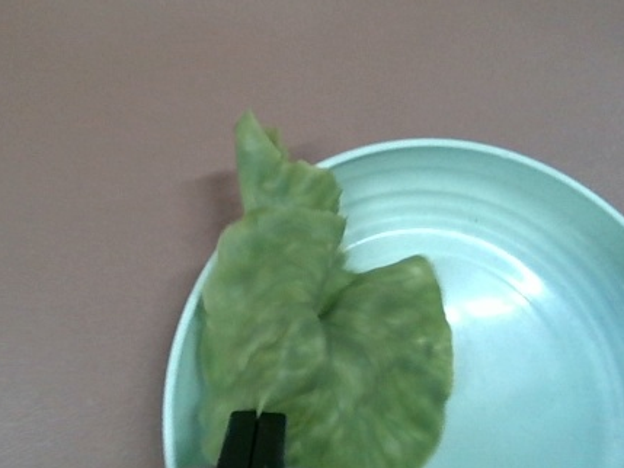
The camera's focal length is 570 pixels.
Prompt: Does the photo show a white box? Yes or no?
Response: no

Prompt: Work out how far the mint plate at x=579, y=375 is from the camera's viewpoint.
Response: From the look of it, the mint plate at x=579, y=375 is 21.7 cm from the camera.

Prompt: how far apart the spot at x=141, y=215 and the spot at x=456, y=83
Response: The distance separating the spot at x=141, y=215 and the spot at x=456, y=83 is roughly 14.9 cm.

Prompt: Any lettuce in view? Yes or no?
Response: yes

